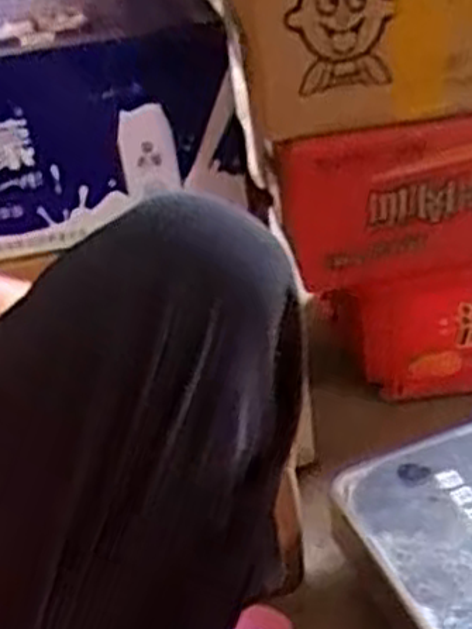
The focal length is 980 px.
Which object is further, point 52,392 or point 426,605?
point 426,605

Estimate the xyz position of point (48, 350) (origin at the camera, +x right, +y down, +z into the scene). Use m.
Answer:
(-0.087, 0.018, 0.468)

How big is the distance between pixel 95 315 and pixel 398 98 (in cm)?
44.1

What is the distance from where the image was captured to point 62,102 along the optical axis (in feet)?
2.821

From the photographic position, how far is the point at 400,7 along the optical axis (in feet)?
2.521

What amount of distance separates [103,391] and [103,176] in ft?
1.501

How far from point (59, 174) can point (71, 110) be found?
0.054m

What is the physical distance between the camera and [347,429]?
102.8 centimetres

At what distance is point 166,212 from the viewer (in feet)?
1.491

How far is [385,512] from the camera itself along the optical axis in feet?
2.426

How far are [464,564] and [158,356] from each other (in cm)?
35.5

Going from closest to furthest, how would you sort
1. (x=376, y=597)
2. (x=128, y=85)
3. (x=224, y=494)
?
(x=224, y=494) → (x=376, y=597) → (x=128, y=85)

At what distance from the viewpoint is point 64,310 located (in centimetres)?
46.8

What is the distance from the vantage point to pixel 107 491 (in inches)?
17.60

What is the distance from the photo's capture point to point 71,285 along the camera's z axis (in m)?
0.466

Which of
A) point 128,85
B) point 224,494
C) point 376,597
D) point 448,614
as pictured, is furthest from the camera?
point 128,85

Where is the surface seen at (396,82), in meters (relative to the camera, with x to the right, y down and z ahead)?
(0.130, -0.185, 0.808)

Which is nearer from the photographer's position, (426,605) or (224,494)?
(224,494)

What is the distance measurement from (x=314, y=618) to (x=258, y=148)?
439 mm

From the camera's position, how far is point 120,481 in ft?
1.466

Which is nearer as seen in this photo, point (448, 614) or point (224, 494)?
point (224, 494)

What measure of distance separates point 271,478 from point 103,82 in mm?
478

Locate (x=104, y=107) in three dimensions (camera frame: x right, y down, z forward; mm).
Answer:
(-109, -171, 864)
